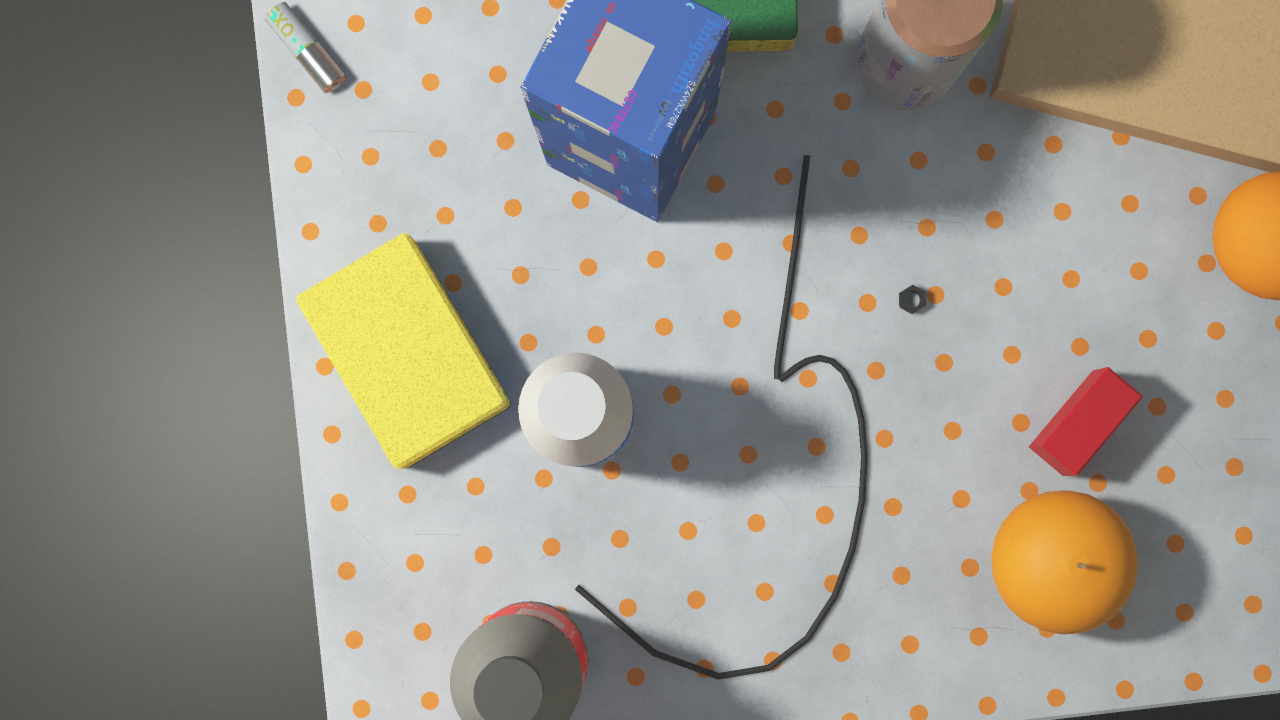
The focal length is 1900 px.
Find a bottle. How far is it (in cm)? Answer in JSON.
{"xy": [576, 410], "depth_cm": 83.2}
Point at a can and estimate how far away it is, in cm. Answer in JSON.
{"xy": [921, 47], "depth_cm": 85.2}
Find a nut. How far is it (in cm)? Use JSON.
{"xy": [918, 293], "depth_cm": 97.2}
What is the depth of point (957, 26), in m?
0.850
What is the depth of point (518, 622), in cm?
86.4
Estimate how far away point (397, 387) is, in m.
0.943
